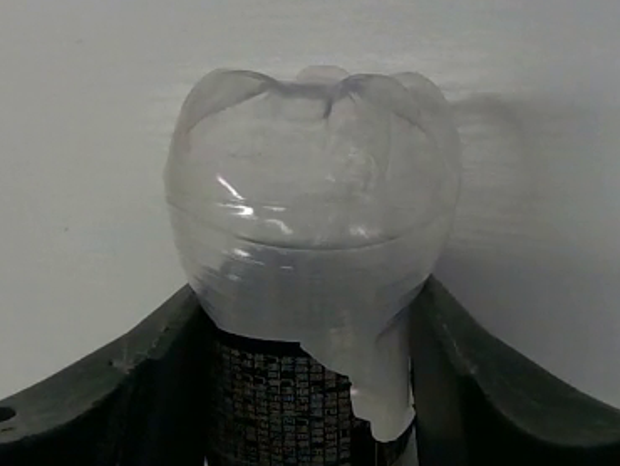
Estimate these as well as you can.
Between the black-labelled bottle @ [310, 217] and pixel [111, 98], which is further from where the shot was taken?
Answer: That's pixel [111, 98].
Tell me which of pixel [253, 218] and pixel [54, 34] is more distant from the lens.
Answer: It's pixel [54, 34].
Is pixel [589, 153] in excess of 9.7 centimeters from the lens? (Y/N)
Answer: Y
From where the camera stands, is pixel [595, 359] or pixel [123, 391] closer?
Answer: Pixel [123, 391], by the look of it.
Check whether the distance from the camera to pixel [535, 196] exceeds 10 centimeters. (Y/N)
Answer: Y
How far are the black-labelled bottle @ [310, 217] and pixel [54, 34] from each other?
Answer: I'd say 15.1 centimeters.
